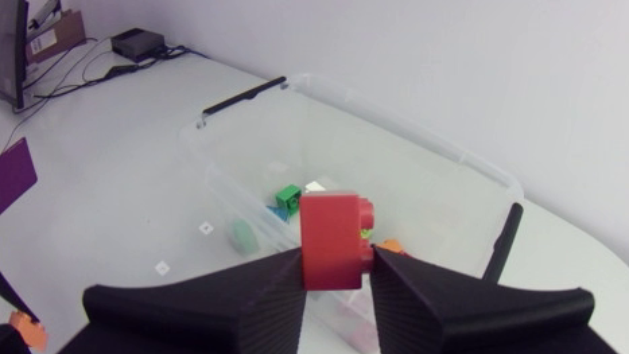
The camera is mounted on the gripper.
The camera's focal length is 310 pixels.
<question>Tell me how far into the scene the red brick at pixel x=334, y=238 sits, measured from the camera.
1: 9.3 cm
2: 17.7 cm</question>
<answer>1</answer>
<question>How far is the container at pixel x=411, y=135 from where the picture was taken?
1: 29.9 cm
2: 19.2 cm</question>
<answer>1</answer>
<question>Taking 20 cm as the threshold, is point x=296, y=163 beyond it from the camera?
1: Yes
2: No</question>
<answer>1</answer>
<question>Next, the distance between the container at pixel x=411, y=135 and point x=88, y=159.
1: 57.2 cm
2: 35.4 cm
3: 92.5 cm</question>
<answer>1</answer>
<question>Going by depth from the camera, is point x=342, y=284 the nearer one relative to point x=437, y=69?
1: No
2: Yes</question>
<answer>2</answer>
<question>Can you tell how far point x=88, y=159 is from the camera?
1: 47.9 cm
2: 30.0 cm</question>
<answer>1</answer>
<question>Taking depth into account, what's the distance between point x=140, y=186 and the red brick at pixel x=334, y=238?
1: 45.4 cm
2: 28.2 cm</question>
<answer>1</answer>
